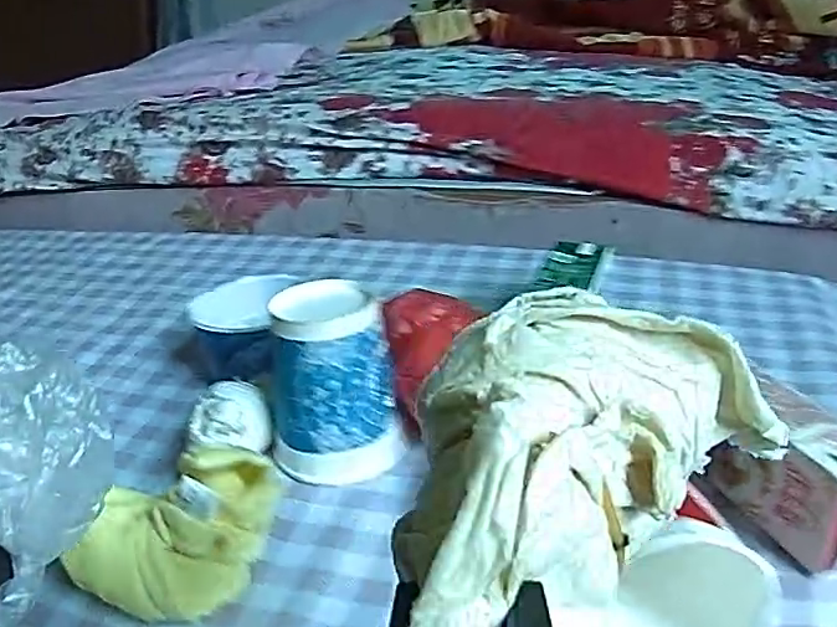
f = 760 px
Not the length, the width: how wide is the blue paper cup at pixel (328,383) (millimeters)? 59 mm
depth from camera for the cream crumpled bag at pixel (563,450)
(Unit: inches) 5.1 in
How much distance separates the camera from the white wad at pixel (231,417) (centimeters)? 35.3 cm
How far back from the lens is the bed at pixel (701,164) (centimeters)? 64.9 cm
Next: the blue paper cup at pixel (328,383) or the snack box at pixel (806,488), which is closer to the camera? the snack box
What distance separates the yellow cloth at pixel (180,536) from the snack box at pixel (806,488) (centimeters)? 25.6 cm
